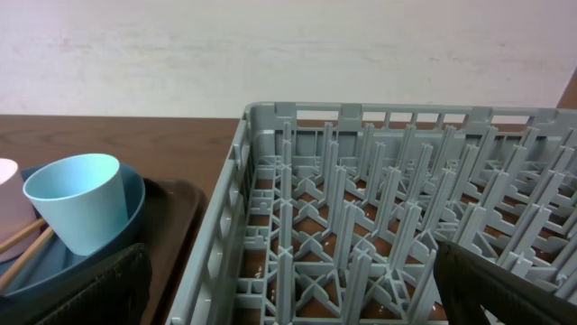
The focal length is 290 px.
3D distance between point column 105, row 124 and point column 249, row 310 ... 51 cm
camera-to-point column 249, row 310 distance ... 25 cm
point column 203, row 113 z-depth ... 61 cm
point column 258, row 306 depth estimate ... 25 cm
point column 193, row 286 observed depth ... 16 cm
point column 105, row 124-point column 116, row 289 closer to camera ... point column 116, row 289
